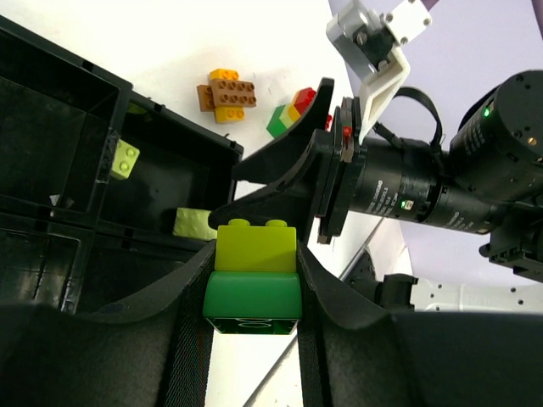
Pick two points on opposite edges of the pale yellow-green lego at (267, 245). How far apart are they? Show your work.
Actual size ≈ 3.1 cm
Endpoints: (216, 244), (296, 246)
Size in the image = √((296 - 216)² + (246 - 244)²) = 80 px
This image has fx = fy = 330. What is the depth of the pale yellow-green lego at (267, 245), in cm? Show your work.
Distance from the camera = focal length × actual size / size in the image = 330 × 3.1 / 80 = 12.8 cm
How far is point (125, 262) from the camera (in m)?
0.308
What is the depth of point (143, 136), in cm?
34.4
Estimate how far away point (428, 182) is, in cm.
21.9
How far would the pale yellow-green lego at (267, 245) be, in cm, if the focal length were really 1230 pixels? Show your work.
Distance from the camera = focal length × actual size / size in the image = 1230 × 3.1 / 80 = 47.7 cm
